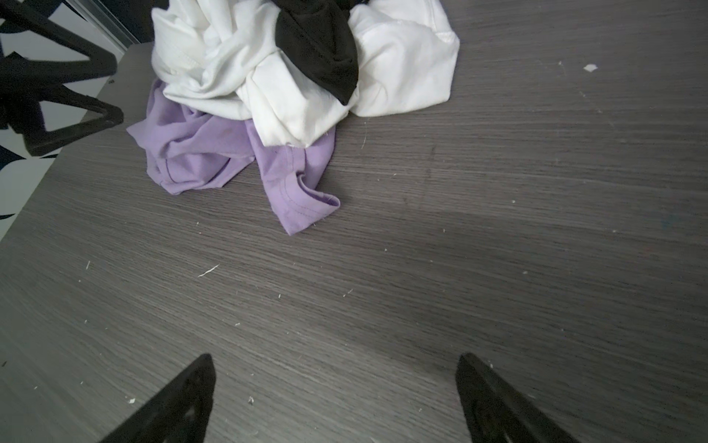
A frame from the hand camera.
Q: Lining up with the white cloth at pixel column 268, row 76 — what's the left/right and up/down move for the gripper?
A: Left: 2.0 in, up: 3.8 in
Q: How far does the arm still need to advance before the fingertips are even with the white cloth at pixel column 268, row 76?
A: About 6.1 in
